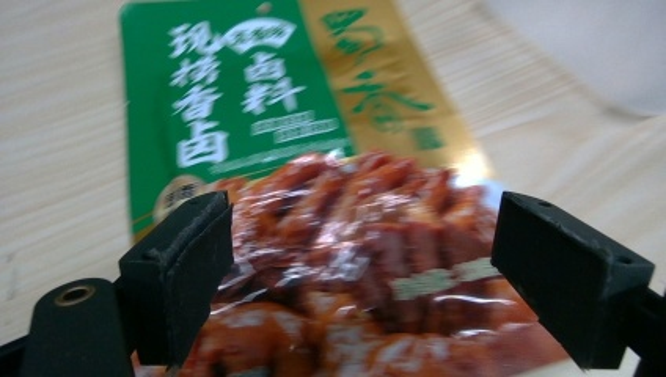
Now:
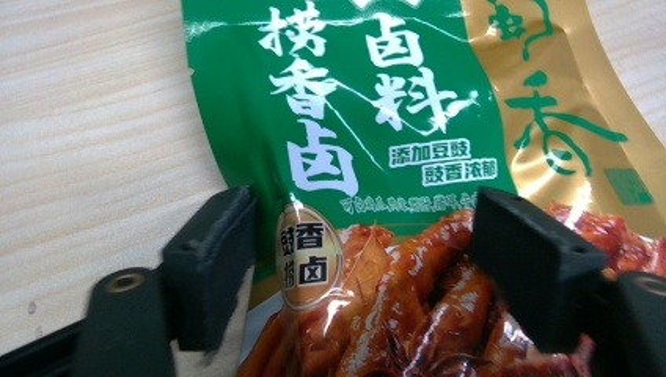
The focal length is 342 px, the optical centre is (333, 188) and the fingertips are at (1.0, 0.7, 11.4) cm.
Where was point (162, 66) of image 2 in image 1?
[110, 94]
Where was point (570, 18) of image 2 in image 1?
[396, 38]
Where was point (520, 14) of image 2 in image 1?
[357, 40]
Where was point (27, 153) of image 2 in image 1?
[11, 160]
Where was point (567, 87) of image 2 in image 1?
[389, 77]
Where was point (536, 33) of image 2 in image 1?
[368, 49]
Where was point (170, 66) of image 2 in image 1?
[117, 94]
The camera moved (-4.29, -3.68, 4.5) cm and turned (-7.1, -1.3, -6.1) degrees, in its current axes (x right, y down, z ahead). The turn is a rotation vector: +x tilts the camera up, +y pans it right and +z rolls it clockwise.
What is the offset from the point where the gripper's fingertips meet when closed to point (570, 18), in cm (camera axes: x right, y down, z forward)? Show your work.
In image 1: (396, 38)
Lens distortion: small
Without the rotation = (396, 38) rotated by (7.1, 1.3, 6.1) degrees = (427, -8)
Parallax in x = 427 - 570 = -143 px
Pixels from centre = 427 - 333 = 94 px
Depth = (focal length * move right - pixels from centre * move ahead) / parallax = (342 * (-4.29) - 94 * 4.5) / (-143) = (-1467.18 - 423) / (-143) = -1890.18 / (-143) = 13.2 cm
Right of the camera ≈ 9.3 cm
Down from the camera ≈ -6.7 cm
From the fingertips = (right, down, depth) - fingertips = (9.3, -6.7, 13.2) - (1.0, 0.7, 11.4) = (8.3, -7.4, 1.8) cm
Is that point where the fingertips would close? no
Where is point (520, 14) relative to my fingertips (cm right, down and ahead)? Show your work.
In image 1: (357, 40)
Lens distortion: small
Without the rotation = (357, 40) rotated by (7.1, 1.3, 6.1) degrees = (386, -10)
Parallax in x = 386 - 520 = -134 px
Pixels from centre = 386 - 333 = 53 px
Depth = (focal length * move right - pixels from centre * move ahead) / parallax = (342 * (-4.29) - 53 * 4.5) / (-134) = (-1467.18 - 238.5) / (-134) = -1705.68 / (-134) = 12.7 cm
Right of the camera = (x - centre x) * depth / focal length = (520 - 333) * 12.7 / 342 = 6.9 cm
Down from the camera = (y - centre y) * depth / focal length = (14 - 188) * 12.7 / 342 = -6.5 cm
From the fingertips = (right, down, depth) - fingertips = (6.9, -6.5, 12.7) - (1.0, 0.7, 11.4) = (5.9, -7.2, 1.3) cm
Is that point where the fingertips would close? no
